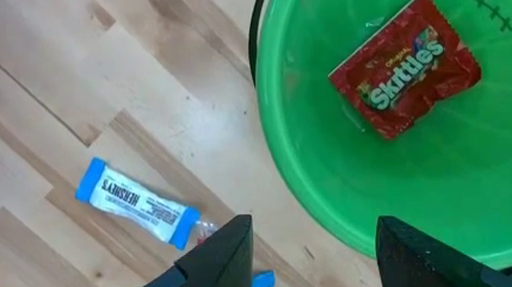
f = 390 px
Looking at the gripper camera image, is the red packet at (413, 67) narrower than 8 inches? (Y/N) Y.
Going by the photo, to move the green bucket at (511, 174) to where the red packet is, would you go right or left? Left.
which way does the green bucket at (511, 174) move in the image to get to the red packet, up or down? Up.
